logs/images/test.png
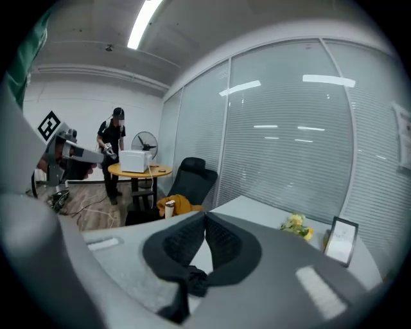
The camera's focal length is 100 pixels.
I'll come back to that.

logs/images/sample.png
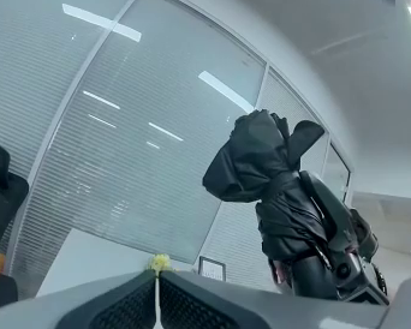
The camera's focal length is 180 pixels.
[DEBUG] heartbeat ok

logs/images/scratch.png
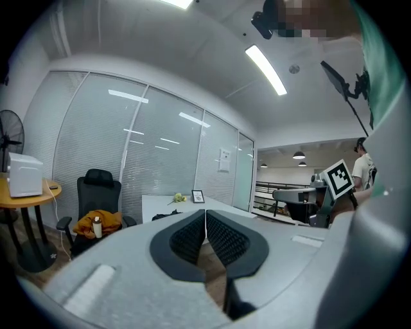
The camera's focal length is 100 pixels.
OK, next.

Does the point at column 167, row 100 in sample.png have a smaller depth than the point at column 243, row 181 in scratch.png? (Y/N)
Y.
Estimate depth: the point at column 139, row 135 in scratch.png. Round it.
45 inches.
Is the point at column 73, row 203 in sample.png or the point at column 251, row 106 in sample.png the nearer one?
The point at column 73, row 203 in sample.png.
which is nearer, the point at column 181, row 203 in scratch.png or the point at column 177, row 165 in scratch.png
The point at column 181, row 203 in scratch.png.
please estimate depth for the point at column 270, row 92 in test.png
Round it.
25 inches.
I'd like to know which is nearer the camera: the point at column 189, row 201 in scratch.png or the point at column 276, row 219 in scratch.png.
The point at column 189, row 201 in scratch.png.
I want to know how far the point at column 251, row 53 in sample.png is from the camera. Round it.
56 inches.
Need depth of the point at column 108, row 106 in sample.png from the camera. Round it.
34 inches.
